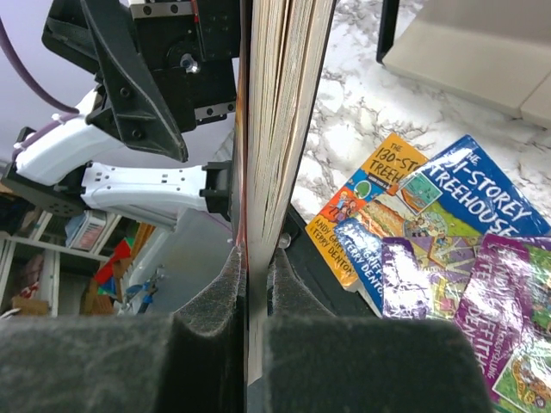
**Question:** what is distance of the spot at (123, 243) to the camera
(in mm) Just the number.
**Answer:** 2449

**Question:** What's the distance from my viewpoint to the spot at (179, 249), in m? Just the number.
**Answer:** 0.846

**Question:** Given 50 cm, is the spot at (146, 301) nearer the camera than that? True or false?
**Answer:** false

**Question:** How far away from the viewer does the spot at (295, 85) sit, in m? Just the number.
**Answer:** 0.109

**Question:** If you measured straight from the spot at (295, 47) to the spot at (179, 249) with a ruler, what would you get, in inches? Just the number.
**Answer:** 31.4

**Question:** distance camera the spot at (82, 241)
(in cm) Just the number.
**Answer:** 237.6

